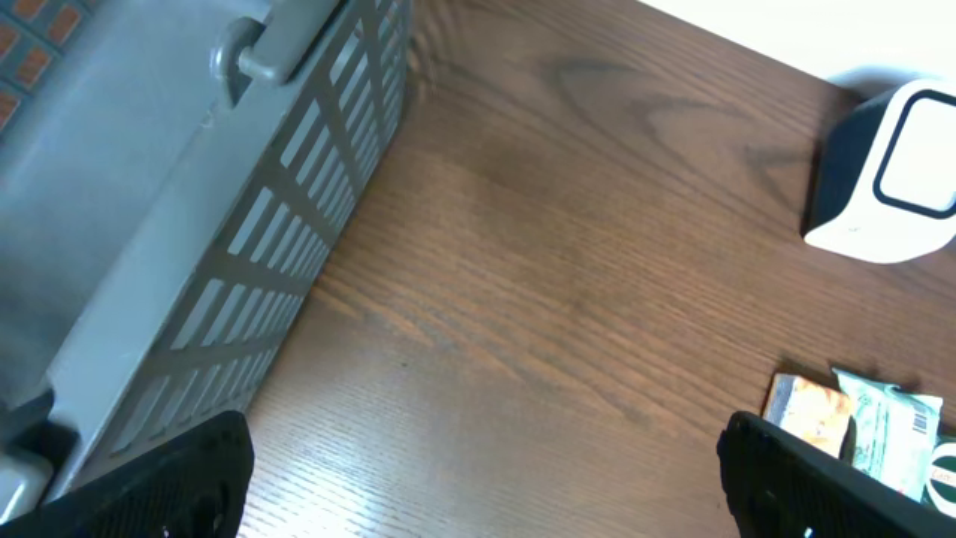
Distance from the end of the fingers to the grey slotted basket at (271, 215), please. 131 mm
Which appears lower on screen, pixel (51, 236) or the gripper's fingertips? the gripper's fingertips
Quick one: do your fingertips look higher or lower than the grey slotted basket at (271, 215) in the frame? lower
